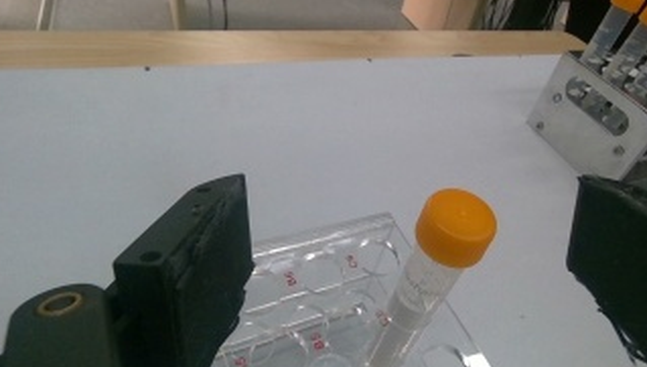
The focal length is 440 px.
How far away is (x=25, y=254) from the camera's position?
22.9 centimetres

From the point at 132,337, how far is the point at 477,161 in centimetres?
31.5

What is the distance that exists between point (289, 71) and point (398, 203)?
0.171m

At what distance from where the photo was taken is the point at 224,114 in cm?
33.6

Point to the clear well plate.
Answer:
[341, 355]

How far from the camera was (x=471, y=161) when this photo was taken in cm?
33.9

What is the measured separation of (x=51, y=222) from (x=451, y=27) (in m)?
1.836

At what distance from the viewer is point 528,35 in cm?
60.9

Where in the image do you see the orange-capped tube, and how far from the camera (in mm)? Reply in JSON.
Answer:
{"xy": [430, 276], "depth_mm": 125}

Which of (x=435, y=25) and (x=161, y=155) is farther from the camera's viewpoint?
(x=435, y=25)

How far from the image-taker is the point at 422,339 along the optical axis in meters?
0.145

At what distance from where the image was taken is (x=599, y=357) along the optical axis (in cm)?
22.6

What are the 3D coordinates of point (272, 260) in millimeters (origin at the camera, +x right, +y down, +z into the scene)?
(-18, 27, 158)

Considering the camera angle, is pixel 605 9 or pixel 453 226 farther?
pixel 605 9

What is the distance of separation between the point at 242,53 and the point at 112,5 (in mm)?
1831

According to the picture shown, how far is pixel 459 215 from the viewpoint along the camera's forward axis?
0.384 feet

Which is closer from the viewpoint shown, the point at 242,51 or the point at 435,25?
the point at 242,51

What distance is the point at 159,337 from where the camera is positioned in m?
0.068

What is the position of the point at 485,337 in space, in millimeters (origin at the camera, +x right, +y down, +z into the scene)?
(87, 83, 227)
